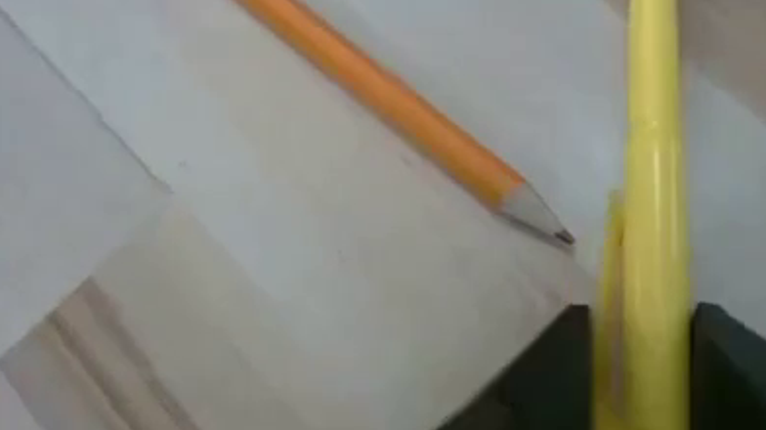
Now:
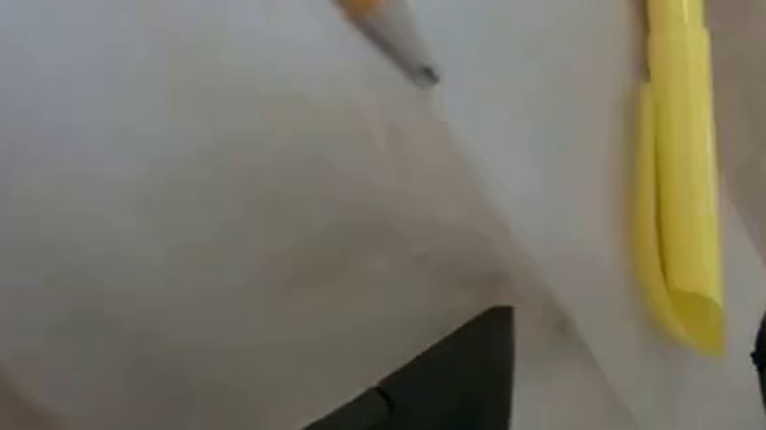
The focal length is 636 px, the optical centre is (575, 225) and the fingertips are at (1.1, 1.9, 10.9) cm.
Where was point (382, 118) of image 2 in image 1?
[536, 282]
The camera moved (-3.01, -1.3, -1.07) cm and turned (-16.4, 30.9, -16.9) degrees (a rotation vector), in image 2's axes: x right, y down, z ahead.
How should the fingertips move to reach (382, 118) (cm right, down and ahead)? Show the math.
Same point in image 1: (536, 282)
Lens distortion: small
Corrected for the turn = (536, 282) rotated by (16.4, -30.9, 16.9) degrees = (148, 11)
Shift in x = 148 - 382 = -234 px
Pixels from centre = 148 - 575 = -427 px
Depth = (focal length * move right - pixels from centre * move ahead) / shift = (636 * (-3.01) - (-427) * (-1.07)) / (-234) = (-1914.36 - 456.89) / (-234) = -2371.25 / (-234) = 10.1 cm
Right of the camera = (x - centre x) * depth / focal length = (382 - 575) * 10.1 / 636 = -3.1 cm
Down from the camera = (y - centre y) * depth / focal length = (118 - 225) * 10.1 / 636 = -1.7 cm
From the fingertips = (right, down, depth) - fingertips = (-3.1, -1.7, 10.1) - (1.1, 1.9, 10.9) = (-4.2, -3.6, -0.8) cm
If I closed now, would that point be between the fingertips? no
